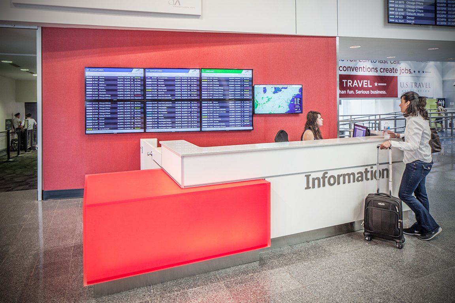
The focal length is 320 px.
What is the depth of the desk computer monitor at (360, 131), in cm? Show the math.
Opposite edges: (353, 130), (368, 130)
Actual size ≈ 19.0 cm
Size in the image = 368 - 353 = 15 px
Depth = focal length × actual size / size in the image = 320 × 19.0 / 15 = 405.3 cm
